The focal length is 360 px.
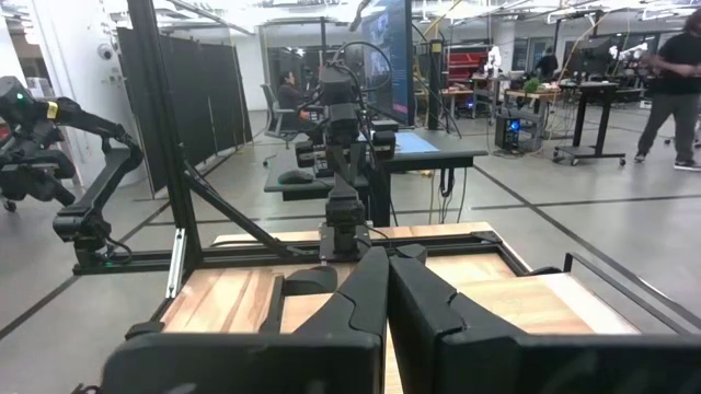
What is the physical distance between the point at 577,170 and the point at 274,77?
390.5 centimetres

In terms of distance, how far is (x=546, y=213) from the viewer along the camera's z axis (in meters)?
3.124

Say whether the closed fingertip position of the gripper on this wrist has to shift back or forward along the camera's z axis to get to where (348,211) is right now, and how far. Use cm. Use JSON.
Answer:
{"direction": "forward", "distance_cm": 68.5}

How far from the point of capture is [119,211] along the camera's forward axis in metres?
3.577

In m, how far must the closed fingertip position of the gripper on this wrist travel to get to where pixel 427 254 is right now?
0.775

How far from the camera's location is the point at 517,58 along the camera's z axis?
16.497 feet

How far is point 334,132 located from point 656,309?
7.330ft

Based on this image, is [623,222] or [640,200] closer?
[623,222]

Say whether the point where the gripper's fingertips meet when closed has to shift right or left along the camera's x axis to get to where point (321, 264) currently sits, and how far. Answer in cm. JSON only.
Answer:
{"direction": "left", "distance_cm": 8.0}

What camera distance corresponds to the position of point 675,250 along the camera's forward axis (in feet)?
8.128

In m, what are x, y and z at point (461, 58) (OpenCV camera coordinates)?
(1.604, -2.038, 5.116)

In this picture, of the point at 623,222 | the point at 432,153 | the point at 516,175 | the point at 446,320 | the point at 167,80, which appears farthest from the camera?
the point at 516,175

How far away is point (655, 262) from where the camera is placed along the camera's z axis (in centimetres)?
233.9

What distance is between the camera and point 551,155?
484.0 centimetres

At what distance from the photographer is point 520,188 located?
12.206 ft

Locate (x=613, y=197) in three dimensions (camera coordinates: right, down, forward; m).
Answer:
(2.530, -0.018, 3.382)

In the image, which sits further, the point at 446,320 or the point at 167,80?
the point at 167,80

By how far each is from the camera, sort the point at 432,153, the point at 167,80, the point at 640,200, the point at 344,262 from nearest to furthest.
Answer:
the point at 167,80
the point at 344,262
the point at 432,153
the point at 640,200

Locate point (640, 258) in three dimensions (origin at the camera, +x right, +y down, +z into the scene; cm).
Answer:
(196.6, 40.4, 238.7)

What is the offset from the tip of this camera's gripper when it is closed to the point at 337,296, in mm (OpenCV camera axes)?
(-13, 1, -38)

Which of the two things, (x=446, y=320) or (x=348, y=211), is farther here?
(x=348, y=211)

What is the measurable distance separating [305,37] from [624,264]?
3.937 metres

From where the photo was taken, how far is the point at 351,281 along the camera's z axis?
0.078 m

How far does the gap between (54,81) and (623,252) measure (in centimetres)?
497.7

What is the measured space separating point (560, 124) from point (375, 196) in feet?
16.919

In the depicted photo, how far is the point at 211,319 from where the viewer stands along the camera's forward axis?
2.187ft

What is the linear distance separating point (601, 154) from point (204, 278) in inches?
193.17
